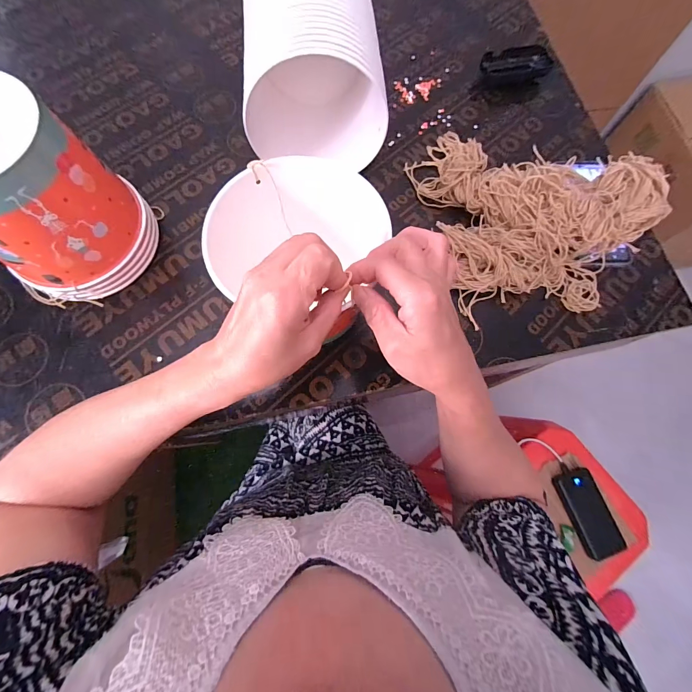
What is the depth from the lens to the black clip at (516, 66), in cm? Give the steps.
Edge pixels: (479, 70), (553, 62)
Actual size across the view ≈ 12.0 cm
Size in pixels = √((553 - 479)² + (70 - 62)²) = 74 px
Focal length ≈ 330 px
Depth = focal length · actual size / size in pixels = 330 · 12.0 / 74 = 53.5 cm
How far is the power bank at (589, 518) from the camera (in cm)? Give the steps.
Edge pixels: (560, 462), (609, 558)
Actual size across the view ≈ 21.1 cm
Size in pixels = √((609 - 560)² + (558 - 462)²) = 108 px
Depth = focal length · actual size / size in pixels = 330 · 21.1 / 108 = 64.5 cm
